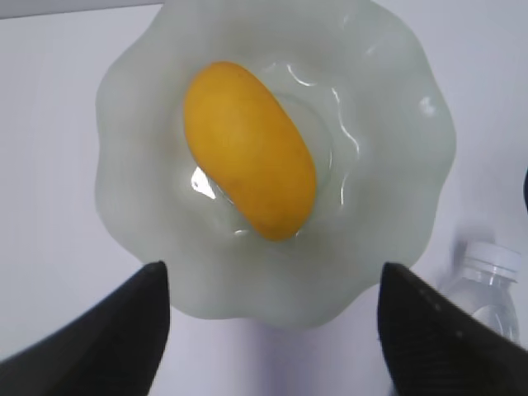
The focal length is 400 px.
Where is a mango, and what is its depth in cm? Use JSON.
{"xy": [244, 140], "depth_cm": 23.6}
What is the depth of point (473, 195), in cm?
29.7
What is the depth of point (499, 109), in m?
0.301
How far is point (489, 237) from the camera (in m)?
0.296
